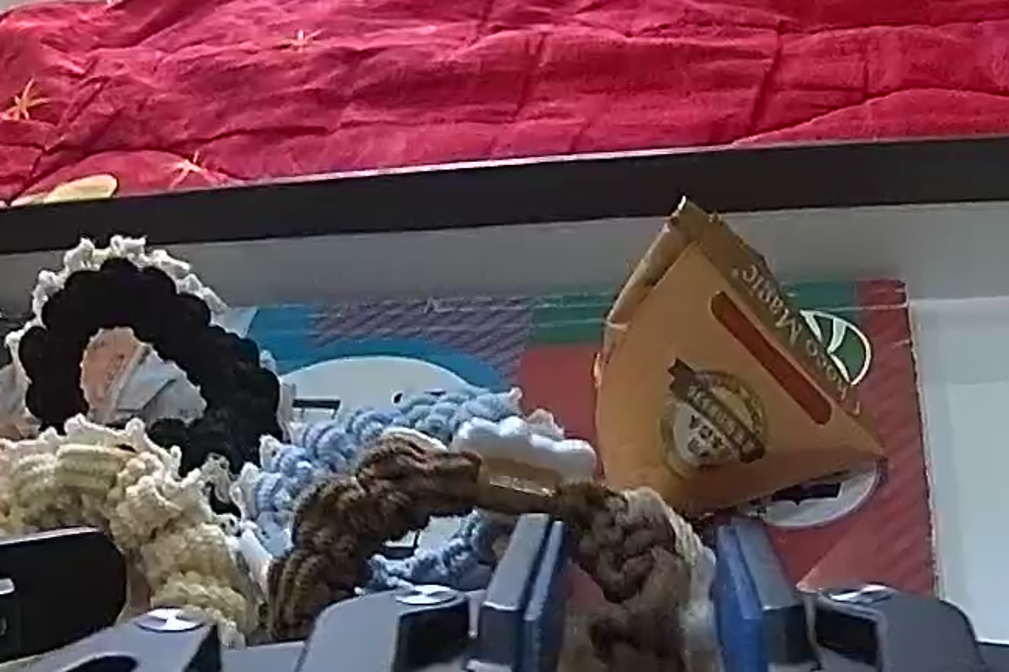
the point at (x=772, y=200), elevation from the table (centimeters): 2.5
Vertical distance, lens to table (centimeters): 16.0
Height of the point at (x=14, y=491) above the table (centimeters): 3.5
